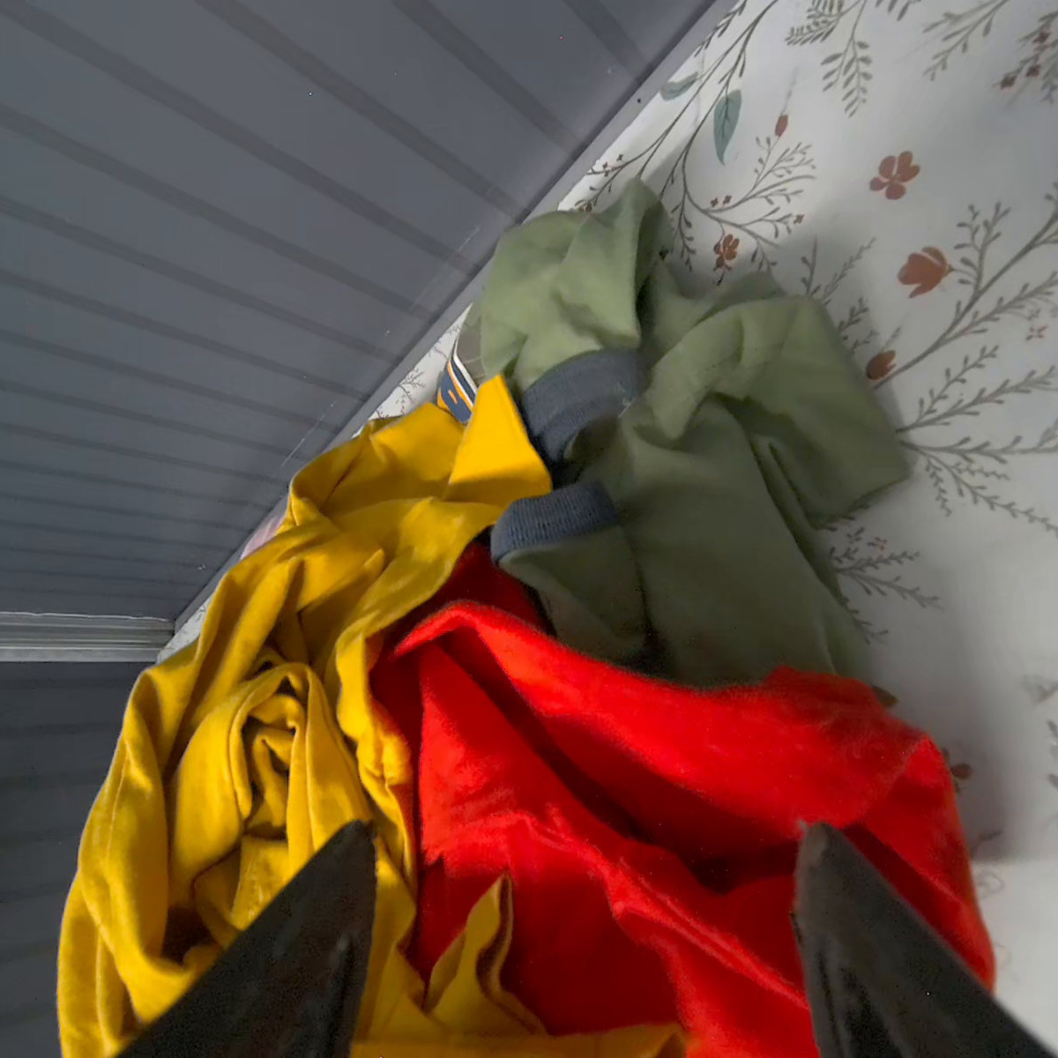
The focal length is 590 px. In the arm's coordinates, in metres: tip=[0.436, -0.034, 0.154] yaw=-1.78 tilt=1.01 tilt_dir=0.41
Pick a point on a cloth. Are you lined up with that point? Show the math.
Cloth: at (755, 446)
Where the gripper would land, going straight down: (773, 802)
Gap right in the picture ≈ -0.017 m
Gap up in the picture ≈ 0.105 m
Picture right, in the arm's axes = (cos(yaw), sin(yaw)) = (cos(-1.78), sin(-1.78)) = (-0.208, -0.978)
Picture up, in the arm's axes = (-sin(yaw), cos(yaw)) = (0.978, -0.208)
Move = gap right * picture right + gap up * picture up = -0.017 * (-0.208, -0.978) + 0.105 * (0.978, -0.208) = (0.106, -0.005) m
New position = tip + move = (0.436, -0.034) + (0.106, -0.005) = (0.542, -0.039) m
Distance to move = sqrt(0.106^2 + (-0.005)^2) = 0.106 m
Lined up (within 0.02 m)? 0.106 >= 0.02, so no
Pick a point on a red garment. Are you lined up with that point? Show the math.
Red garment: at (631, 791)
Where the gripper would land, going straight down: (773, 802)
Gap right in the picture ≈ -0.039 m
Gap up in the picture ≈ 0.001 m
Picture right, in the arm's axes = (cos(yaw), sin(yaw)) = (cos(-1.78), sin(-1.78)) = (-0.208, -0.978)
Picture up, in the arm's axes = (-sin(yaw), cos(yaw)) = (0.978, -0.208)
Move = gap right * picture right + gap up * picture up = -0.039 * (-0.208, -0.978) + 0.001 * (0.978, -0.208) = (0.009, 0.038) m
New position = tip + move = (0.436, -0.034) + (0.009, 0.038) = (0.445, 0.004) m
Distance to move = sqrt(0.009^2 + 0.038^2) = 0.039 m
Lined up (within 0.02 m)? 0.039 >= 0.02, so no
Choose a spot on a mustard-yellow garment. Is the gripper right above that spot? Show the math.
Mustard-yellow garment: at (249, 765)
Where the gripper would land, going straight down: (773, 802)
Gap right in the picture ≈ -0.172 m
Gap up in the picture ≈ 0.003 m
Picture right, in the arm's axes = (cos(yaw), sin(yaw)) = (cos(-1.78), sin(-1.78)) = (-0.208, -0.978)
Picture up, in the arm's axes = (-sin(yaw), cos(yaw)) = (0.978, -0.208)
Move = gap right * picture right + gap up * picture up = -0.172 * (-0.208, -0.978) + 0.003 * (0.978, -0.208) = (0.039, 0.168) m
New position = tip + move = (0.436, -0.034) + (0.039, 0.168) = (0.475, 0.134) m
Distance to move = sqrt(0.039^2 + 0.168^2) = 0.172 m
Lined up (within 0.02 m)? 0.172 >= 0.02, so no
